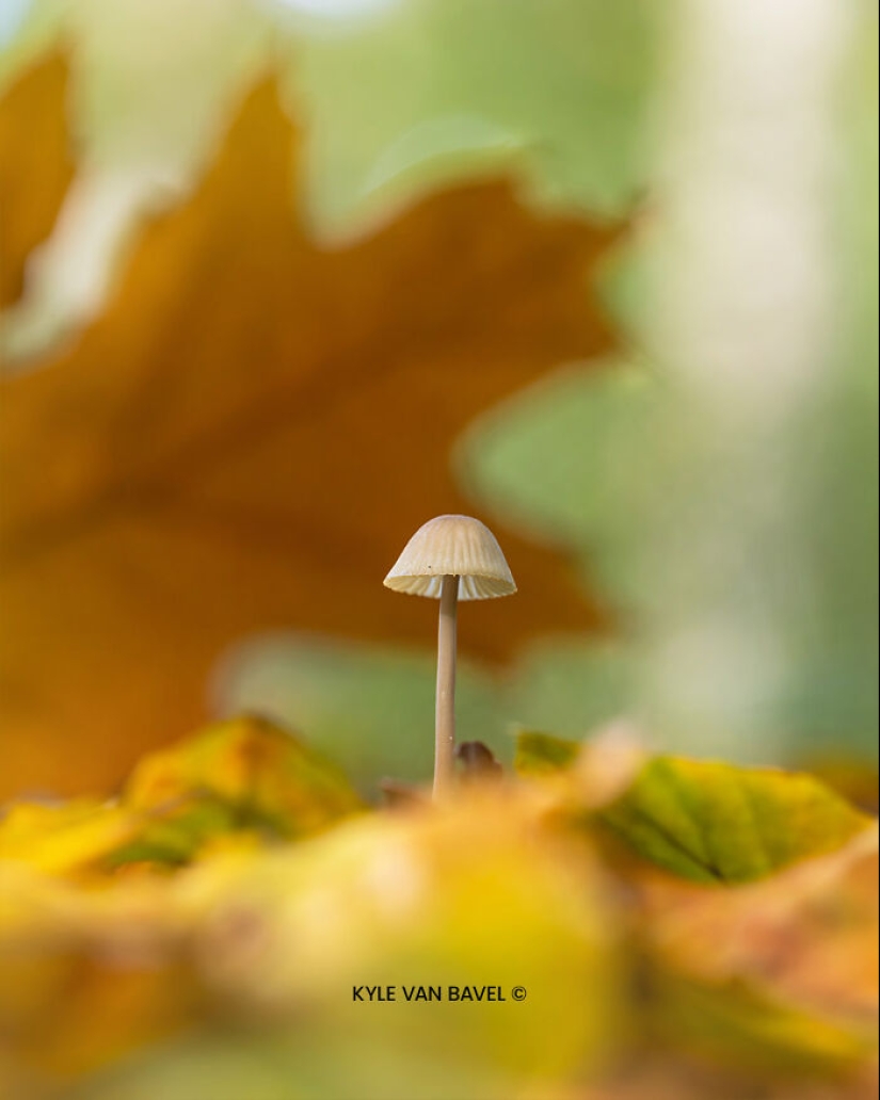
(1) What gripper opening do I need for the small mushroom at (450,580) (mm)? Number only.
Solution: 14
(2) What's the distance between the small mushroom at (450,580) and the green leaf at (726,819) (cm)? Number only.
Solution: 3.9
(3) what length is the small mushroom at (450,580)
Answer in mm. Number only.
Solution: 30
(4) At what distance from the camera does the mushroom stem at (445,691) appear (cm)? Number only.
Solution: 17.4
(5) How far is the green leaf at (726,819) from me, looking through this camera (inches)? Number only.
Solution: 6.8
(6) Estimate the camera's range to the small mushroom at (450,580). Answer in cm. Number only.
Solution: 17.5
